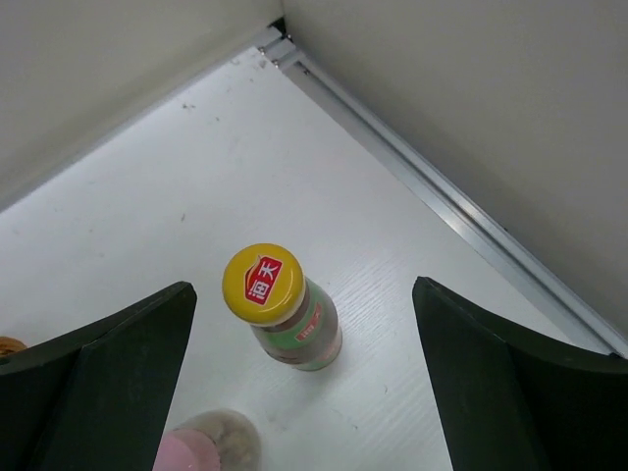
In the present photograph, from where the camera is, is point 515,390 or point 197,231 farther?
point 197,231

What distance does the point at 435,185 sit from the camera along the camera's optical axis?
0.394 meters

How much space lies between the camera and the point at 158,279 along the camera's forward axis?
36.0 centimetres

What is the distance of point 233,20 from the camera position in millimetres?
455

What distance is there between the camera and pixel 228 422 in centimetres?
29.7

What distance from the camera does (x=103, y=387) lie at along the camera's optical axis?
3.38 inches

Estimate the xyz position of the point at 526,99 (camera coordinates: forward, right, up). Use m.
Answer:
(0.287, 0.158, 0.105)

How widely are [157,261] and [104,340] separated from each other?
0.297 m

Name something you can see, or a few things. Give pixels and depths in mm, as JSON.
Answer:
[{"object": "small yellow-capped bottle", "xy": [285, 310], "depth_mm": 151}]

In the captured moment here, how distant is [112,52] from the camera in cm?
39.4

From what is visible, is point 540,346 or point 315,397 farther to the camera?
point 315,397

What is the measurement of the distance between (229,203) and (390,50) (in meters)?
0.217

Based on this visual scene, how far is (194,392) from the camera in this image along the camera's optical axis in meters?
0.320

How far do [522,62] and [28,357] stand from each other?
0.319 metres

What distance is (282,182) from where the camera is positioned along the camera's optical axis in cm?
38.8

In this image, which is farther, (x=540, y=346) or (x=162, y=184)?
(x=162, y=184)

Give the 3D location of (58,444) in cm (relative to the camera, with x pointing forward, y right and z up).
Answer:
(7.1, -4.8, -3.9)

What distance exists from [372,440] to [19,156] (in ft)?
1.483
